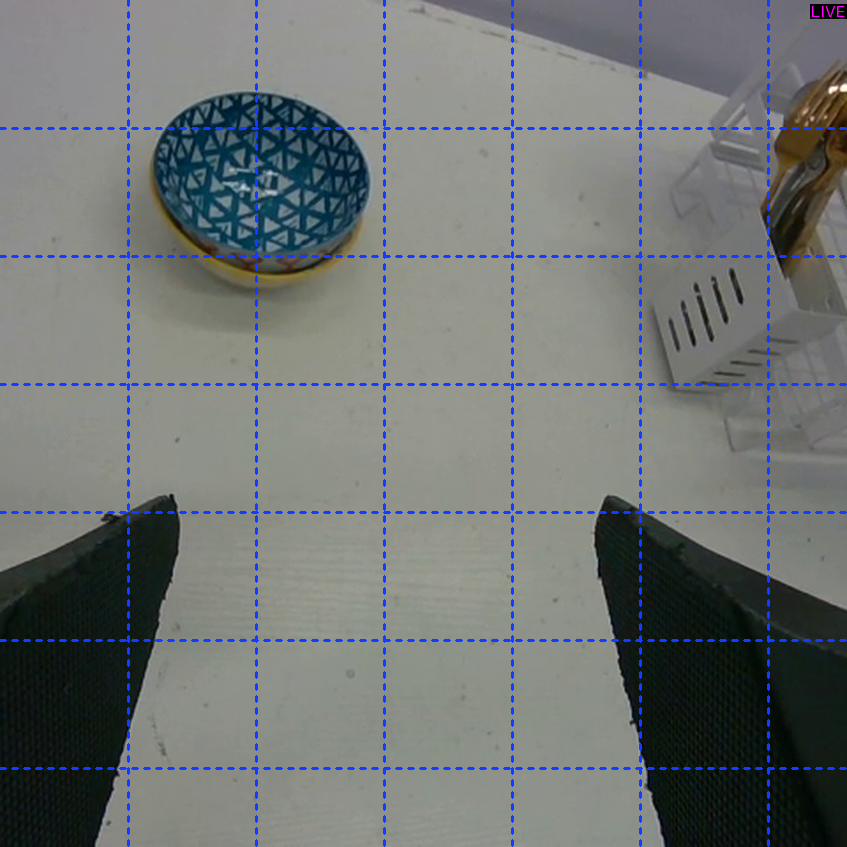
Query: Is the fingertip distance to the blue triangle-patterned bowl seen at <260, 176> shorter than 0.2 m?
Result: Nope
